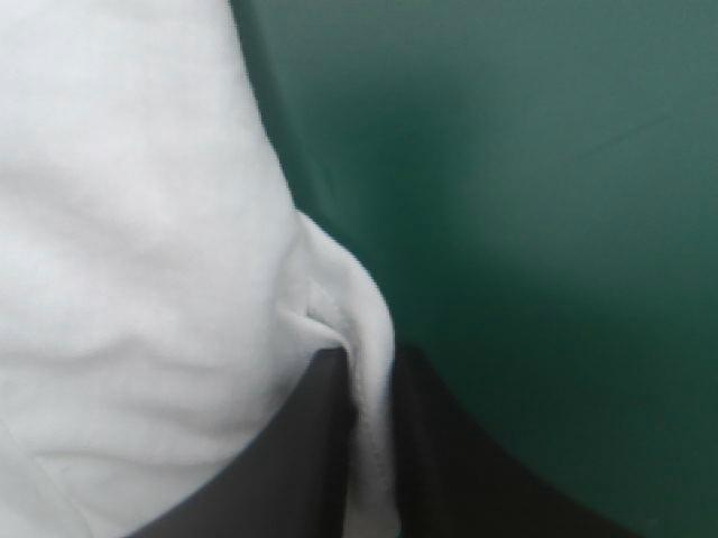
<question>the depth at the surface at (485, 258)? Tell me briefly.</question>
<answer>Estimated at 11.1 cm.</answer>
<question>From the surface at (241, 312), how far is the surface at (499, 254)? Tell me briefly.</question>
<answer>Around 5.4 cm.</answer>
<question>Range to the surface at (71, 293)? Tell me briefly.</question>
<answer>11.8 cm.</answer>
